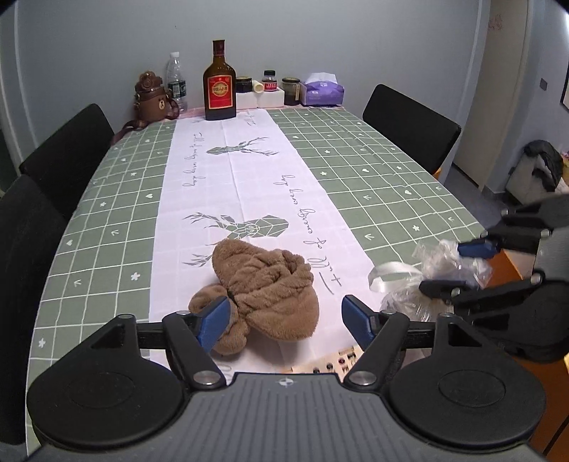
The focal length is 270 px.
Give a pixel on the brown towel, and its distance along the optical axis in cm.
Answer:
(263, 295), 24.1 cm

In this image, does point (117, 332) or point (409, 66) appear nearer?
point (117, 332)

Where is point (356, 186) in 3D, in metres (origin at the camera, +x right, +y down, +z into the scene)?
(0.137, -0.099, 0.495)

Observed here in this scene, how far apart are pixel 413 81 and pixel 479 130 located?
1593 millimetres

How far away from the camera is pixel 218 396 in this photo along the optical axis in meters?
0.05

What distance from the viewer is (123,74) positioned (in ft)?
2.13

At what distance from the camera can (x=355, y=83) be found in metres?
0.92

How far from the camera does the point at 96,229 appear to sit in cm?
36.8

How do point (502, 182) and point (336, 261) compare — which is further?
point (502, 182)

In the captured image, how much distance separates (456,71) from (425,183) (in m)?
1.02

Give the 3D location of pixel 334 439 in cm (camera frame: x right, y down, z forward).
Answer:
(1.0, 4.0, 4.0)

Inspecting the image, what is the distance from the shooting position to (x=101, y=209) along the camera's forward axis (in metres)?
0.41

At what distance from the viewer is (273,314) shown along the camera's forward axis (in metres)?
0.23

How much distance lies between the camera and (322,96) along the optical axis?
84.2 centimetres

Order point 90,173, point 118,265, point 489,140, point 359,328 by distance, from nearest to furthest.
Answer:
1. point 359,328
2. point 118,265
3. point 90,173
4. point 489,140

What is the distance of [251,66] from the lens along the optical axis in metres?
0.78

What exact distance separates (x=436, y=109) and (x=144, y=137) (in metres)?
1.32

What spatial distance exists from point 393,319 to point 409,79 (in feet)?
4.11
